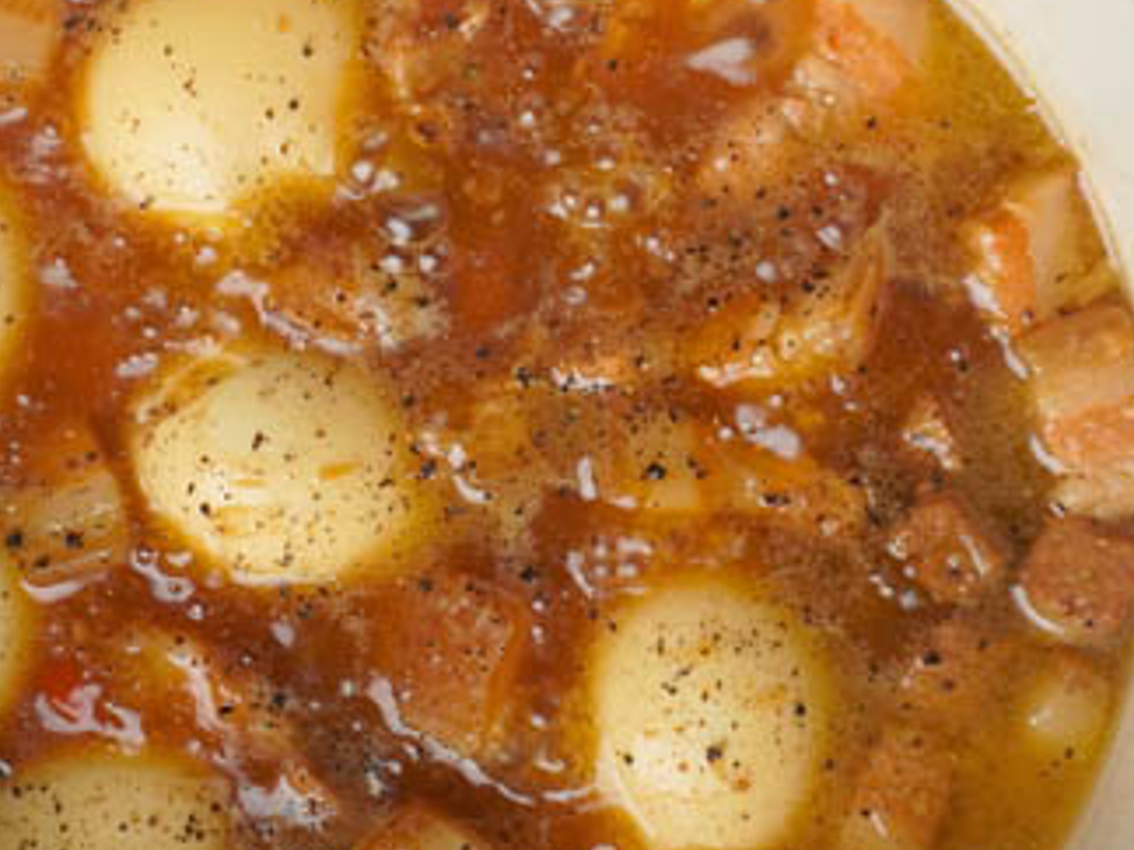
> Estimate how far from the lens the point at (390, 704) is. Give it in metres. Round it. Just the number.
0.53
> The pork belly cube near (1093, 411) to the point at (775, 585), how far? Give it in metres. Round it. Just the number.
0.06
> What's the range from the camera to the pork belly cube near (1093, 411)? Give it in metres. Round it. Just the number.
0.53
> Say the depth of the point at (992, 103). Give it in metres. Round it. Just the number.
0.53
> does the camera sit more than 0.98 meters from the point at (278, 456)
no
> How far into the scene is the point at (775, 585), counting from the camera? Give it in metres. Round it. Just the number.
0.53
> Kindly provide the distance between the point at (390, 704) and the point at (278, 456). Give it in metres. Round it. Just the number.
0.04
